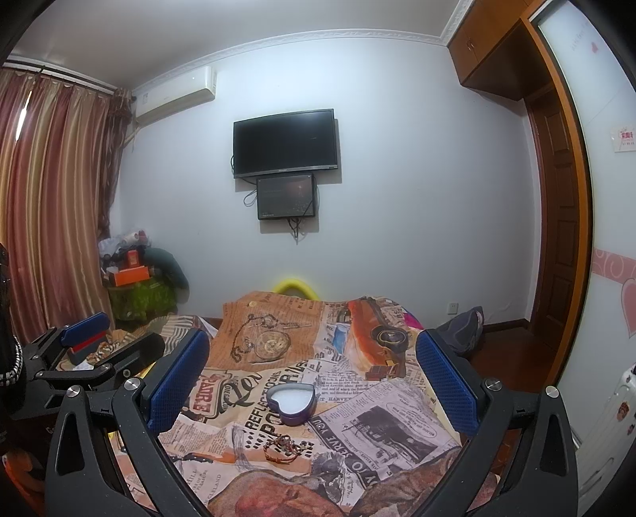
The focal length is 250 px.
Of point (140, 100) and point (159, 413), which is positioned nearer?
point (159, 413)

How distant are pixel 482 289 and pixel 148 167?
302.3cm

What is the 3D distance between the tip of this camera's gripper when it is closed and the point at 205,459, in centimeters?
34.9

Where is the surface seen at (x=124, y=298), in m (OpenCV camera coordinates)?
(-1.391, 0.264, 1.441)

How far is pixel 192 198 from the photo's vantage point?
173.9cm

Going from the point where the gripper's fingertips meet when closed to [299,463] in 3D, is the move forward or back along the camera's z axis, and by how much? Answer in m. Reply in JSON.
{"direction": "forward", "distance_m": 0.160}

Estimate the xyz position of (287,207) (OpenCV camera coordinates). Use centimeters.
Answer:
(-14.4, -36.6, 158.5)

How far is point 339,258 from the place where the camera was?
5.521 feet

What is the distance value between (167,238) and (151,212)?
30.7 cm

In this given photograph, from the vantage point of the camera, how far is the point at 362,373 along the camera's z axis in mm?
552

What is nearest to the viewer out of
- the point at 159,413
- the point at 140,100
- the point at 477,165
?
the point at 159,413

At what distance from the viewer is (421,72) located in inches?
52.29

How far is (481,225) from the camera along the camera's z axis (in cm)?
149.4

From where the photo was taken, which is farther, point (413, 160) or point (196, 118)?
point (196, 118)

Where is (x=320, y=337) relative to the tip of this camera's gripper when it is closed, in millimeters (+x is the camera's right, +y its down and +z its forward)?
(34, 216, 686)

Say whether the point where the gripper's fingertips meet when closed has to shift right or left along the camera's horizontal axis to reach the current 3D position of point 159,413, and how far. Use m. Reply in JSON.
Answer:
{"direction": "left", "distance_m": 0.054}

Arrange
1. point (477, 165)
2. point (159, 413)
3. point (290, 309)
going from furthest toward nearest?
1. point (477, 165)
2. point (290, 309)
3. point (159, 413)

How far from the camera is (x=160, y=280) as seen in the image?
65.36 inches

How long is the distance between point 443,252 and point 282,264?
3.831 feet

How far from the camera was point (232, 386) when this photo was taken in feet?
1.688

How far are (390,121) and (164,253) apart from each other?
6.313ft

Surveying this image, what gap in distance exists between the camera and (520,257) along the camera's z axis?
1478mm

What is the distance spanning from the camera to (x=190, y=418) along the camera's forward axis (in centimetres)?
38.1

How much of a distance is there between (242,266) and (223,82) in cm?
155.7

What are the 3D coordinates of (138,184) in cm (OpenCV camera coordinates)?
(-159.3, -73.1, 178.5)

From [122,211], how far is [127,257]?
84.9cm

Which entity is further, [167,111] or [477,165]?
[167,111]
